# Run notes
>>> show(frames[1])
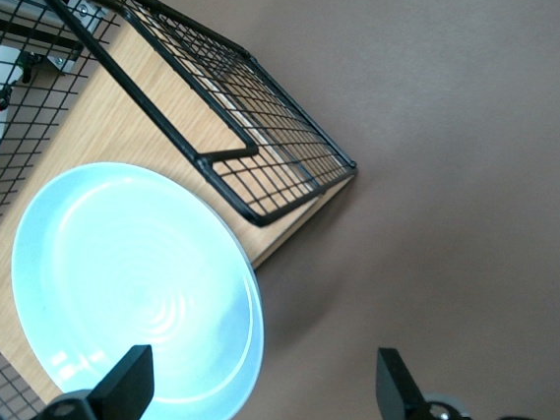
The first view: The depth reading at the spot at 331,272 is 383 millimetres.
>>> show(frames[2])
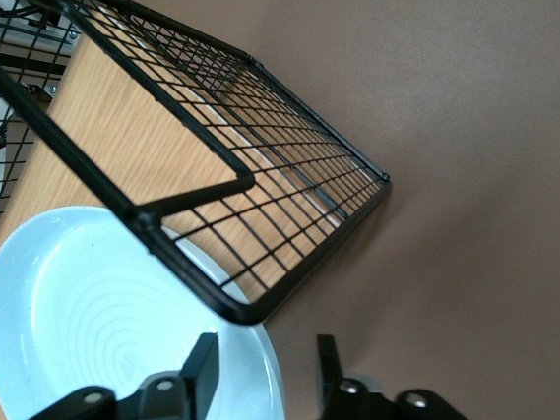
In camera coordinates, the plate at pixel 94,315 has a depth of 203 millimetres.
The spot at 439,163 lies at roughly 281 millimetres from the camera.
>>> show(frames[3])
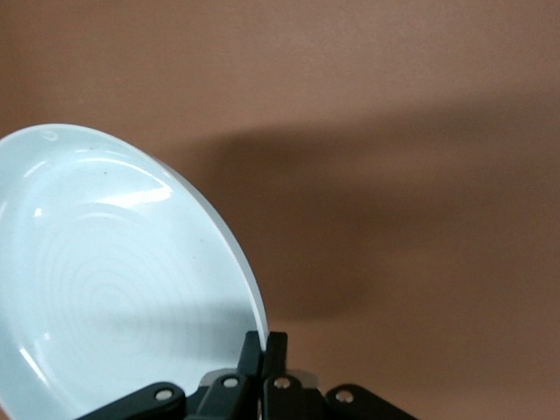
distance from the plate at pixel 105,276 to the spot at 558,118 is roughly 335 millimetres
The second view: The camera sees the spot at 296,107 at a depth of 298 millimetres.
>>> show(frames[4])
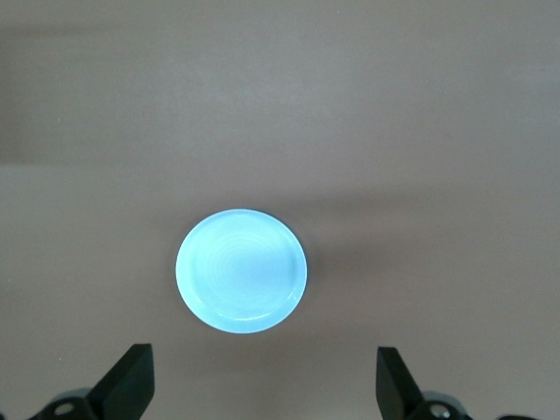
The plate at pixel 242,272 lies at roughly 553 millimetres from the camera.
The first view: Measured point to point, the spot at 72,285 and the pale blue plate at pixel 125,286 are 44 millimetres apart.
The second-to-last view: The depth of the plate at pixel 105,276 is 191 millimetres.
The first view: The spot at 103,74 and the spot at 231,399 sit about 212 millimetres from each other.
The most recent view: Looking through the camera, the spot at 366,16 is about 497 millimetres away.
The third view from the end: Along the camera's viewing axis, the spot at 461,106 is 269 millimetres out.
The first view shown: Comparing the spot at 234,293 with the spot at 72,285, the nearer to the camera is the spot at 234,293.
